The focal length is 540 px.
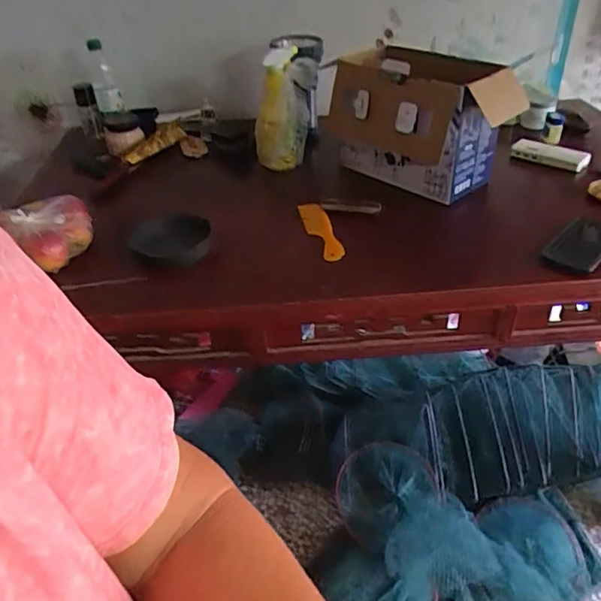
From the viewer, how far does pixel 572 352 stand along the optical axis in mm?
1560

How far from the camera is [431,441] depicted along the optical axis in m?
1.215

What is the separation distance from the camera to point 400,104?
2.962ft

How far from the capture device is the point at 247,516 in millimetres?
289

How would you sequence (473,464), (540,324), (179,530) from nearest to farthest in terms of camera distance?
(179,530)
(540,324)
(473,464)

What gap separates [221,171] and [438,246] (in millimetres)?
504

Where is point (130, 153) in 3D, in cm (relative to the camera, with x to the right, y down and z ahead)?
(-35.9, -31.0, 114.5)

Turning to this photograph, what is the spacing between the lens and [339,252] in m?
0.861

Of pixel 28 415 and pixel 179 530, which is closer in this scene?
pixel 28 415

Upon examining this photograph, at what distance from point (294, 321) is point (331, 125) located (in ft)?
1.524

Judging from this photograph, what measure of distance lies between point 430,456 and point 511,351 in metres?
0.514

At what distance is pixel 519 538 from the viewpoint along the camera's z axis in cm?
113.6

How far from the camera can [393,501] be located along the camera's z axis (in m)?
1.124

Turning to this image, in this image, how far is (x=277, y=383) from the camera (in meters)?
1.446

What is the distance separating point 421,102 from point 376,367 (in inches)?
29.04

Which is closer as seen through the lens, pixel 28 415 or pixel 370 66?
pixel 28 415

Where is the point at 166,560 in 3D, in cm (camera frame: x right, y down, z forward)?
(-6.6, 12.8, 26.7)

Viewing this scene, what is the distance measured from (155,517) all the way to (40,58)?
130.2 cm

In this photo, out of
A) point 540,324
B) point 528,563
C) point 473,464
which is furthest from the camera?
point 473,464

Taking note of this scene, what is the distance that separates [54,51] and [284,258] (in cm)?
71.4

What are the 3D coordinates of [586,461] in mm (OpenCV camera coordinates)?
(614, 346, 1166)

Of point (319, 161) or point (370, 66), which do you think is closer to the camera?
point (370, 66)

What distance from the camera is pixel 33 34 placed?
1.248 metres
